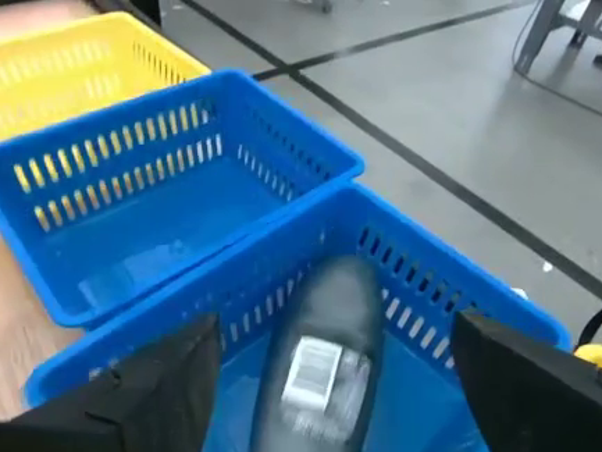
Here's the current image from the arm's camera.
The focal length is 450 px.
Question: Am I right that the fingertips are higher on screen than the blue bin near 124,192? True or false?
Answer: False.

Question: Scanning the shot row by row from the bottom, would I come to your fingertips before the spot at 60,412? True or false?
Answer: False.

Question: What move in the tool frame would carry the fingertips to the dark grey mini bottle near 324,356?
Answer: The TCP reaches the dark grey mini bottle near 324,356 after a tool-frame translation of 0.002 m to the right, 0.040 m down and 0.048 m forward.

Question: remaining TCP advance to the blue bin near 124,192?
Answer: Only counting the approach direction, the blue bin near 124,192 is forward of the fingertip plane by 0.157 m.

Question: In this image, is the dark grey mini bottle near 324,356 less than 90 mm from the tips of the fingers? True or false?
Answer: True

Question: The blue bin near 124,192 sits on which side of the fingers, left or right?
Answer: To grasp the blue bin near 124,192, the jaws have to slide left.

